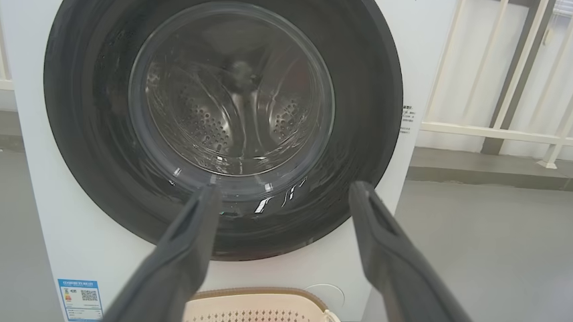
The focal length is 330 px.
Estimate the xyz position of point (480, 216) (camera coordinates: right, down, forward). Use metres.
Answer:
(0.710, 0.203, 1.170)

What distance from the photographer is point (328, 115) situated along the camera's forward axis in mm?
496

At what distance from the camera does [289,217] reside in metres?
0.521

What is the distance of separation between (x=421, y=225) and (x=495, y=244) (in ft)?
0.745

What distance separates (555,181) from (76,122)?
1810 millimetres

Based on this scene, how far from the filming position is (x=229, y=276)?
1.978ft

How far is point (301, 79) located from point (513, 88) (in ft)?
4.753

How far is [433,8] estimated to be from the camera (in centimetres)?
43.4

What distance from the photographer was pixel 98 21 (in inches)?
14.83

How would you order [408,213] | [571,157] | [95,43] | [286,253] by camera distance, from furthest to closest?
[571,157] → [408,213] → [286,253] → [95,43]

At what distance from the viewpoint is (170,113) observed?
511 millimetres

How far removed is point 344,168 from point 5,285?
0.757 meters

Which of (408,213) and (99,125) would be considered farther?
(408,213)

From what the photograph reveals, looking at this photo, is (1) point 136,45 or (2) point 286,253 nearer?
(1) point 136,45

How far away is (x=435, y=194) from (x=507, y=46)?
0.784m

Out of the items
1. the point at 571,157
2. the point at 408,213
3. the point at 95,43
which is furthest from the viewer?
the point at 571,157

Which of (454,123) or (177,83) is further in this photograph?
(454,123)

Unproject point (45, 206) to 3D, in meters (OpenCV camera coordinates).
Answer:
(-0.372, 0.071, 0.509)

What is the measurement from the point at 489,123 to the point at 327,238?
1.394 meters

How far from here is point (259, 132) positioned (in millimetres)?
535

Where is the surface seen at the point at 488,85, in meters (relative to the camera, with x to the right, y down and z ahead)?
(0.963, -0.354, 1.476)

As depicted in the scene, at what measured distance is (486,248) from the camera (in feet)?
3.305

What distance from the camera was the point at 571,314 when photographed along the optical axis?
2.568ft
